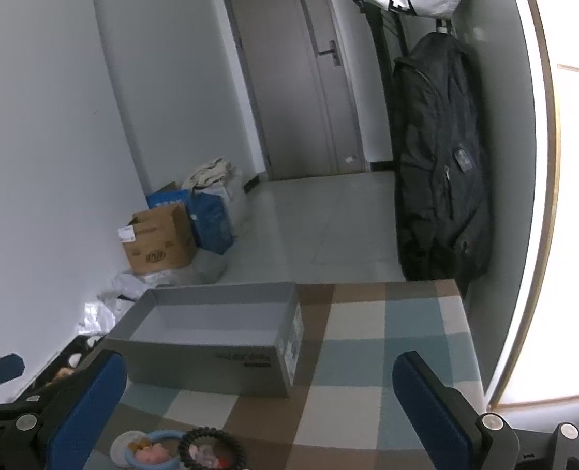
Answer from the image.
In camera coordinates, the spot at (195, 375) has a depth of 26 cm.
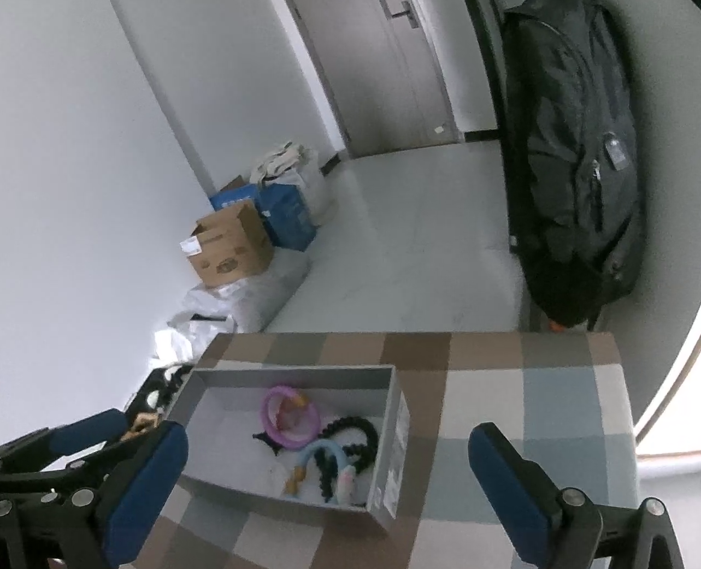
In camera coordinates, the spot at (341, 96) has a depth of 221 cm.
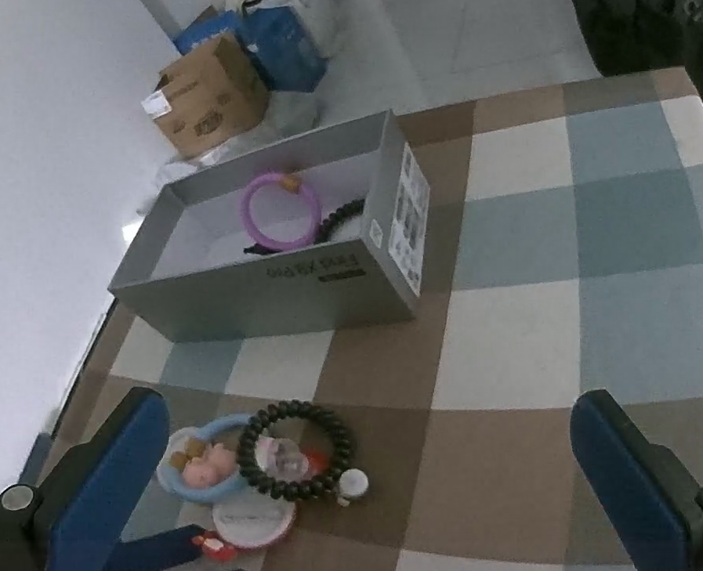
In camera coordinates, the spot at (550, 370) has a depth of 19 cm.
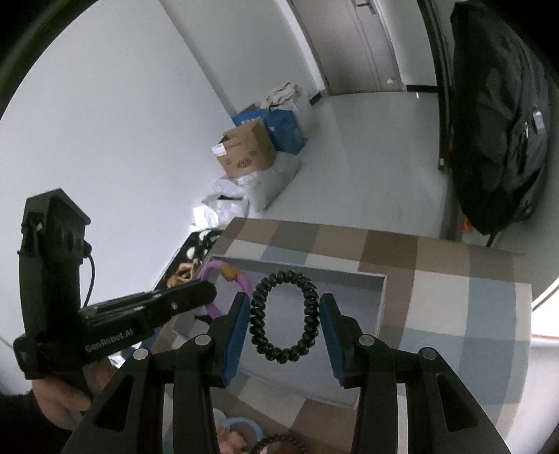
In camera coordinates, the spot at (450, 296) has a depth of 16 cm.
